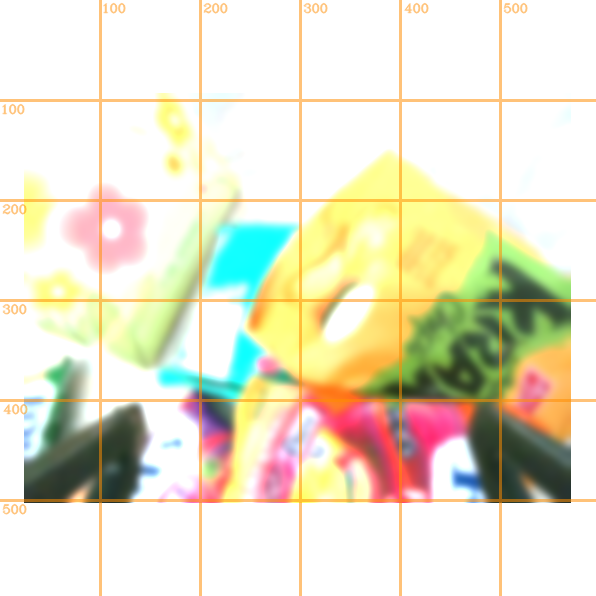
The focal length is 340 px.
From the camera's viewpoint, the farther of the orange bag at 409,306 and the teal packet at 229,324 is the teal packet.
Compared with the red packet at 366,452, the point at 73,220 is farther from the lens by 1.7 in.
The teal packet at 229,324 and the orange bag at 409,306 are 5.0 in apart.
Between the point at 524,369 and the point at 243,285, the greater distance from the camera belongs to the point at 243,285.
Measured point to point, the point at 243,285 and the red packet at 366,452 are 5.8 in apart.
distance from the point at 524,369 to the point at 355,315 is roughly 3.7 in
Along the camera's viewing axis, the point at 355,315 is 7.6 in out.
